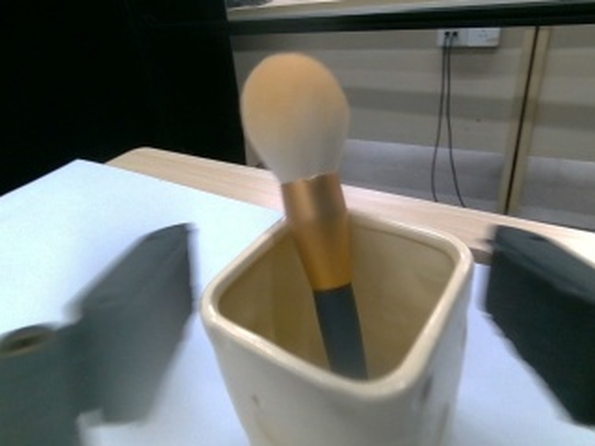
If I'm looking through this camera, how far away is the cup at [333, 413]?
Depth: 0.116 meters.

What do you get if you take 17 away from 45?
Taking 17 away from 45 leaves 28.

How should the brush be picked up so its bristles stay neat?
Grip the handle or metallic collar gently.

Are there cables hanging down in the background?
Yes, two dark cables.

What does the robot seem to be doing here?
It seems to be putting a makeup brush into a cream container or taking it out.

